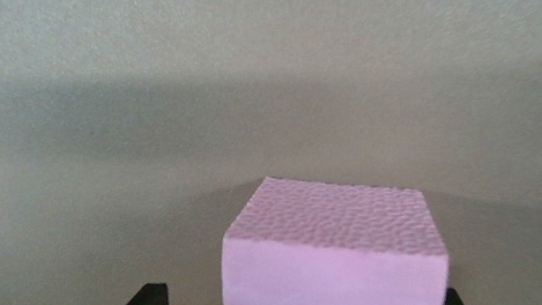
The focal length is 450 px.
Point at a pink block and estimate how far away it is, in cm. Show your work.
Position in the image: (338, 268)
Edges: (223, 295), (443, 295)
Size in the image = 443 - 223 = 220 px
Real size ≈ 6.0 cm
Distance = focal length * real size / size in the image = 450 * 6.0 / 220 = 12.3 cm
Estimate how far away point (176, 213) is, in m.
0.177
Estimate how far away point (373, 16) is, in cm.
15.6
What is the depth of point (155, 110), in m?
0.169
